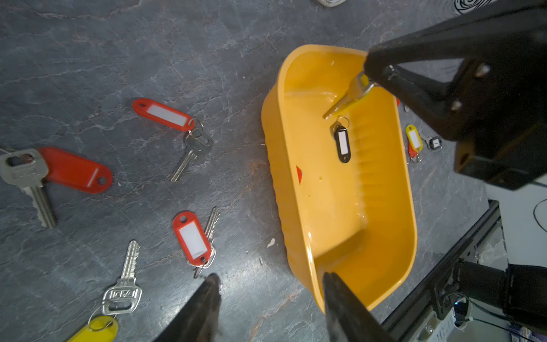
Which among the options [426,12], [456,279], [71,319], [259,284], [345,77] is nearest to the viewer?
[71,319]

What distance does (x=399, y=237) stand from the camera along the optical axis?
0.248m

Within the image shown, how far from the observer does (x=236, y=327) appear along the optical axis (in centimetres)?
19.4

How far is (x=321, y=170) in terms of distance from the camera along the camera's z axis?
9.90 inches

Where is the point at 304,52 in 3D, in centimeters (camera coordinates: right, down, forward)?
(2.8, -9.8, 16.7)

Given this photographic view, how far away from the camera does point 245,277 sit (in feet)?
0.658

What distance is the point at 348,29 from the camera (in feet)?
0.965

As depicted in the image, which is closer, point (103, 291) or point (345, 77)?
point (103, 291)

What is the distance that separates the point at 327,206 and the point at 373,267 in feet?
0.305

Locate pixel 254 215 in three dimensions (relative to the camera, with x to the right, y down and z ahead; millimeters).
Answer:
(-19, 44, 209)

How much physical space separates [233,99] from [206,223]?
0.123m

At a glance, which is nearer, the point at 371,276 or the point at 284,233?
the point at 284,233

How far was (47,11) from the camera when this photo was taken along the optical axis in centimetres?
14.3

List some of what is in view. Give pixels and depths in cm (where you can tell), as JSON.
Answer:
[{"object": "black-tagged key", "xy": [342, 145], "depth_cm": 26.8}, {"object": "yellow tag", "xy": [355, 103]}]

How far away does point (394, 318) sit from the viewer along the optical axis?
0.307 meters

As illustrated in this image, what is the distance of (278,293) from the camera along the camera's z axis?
0.217 metres

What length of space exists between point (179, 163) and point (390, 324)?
0.380 m

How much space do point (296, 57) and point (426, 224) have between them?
15.45 inches
